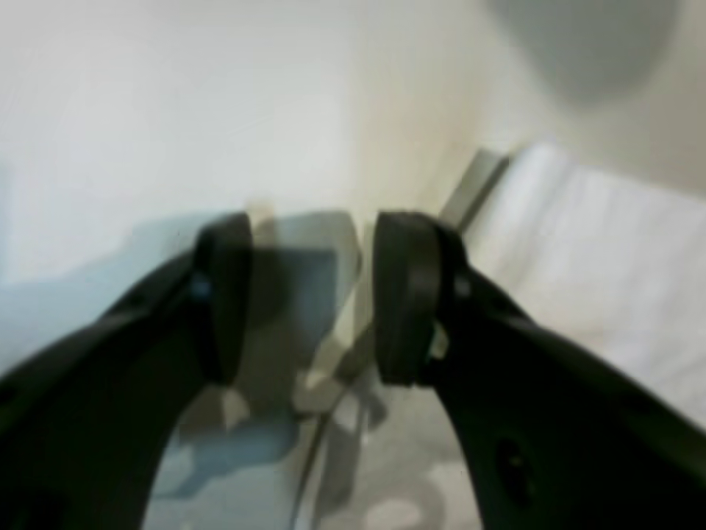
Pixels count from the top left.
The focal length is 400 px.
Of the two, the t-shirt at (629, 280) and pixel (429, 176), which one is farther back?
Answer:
That's the t-shirt at (629, 280).
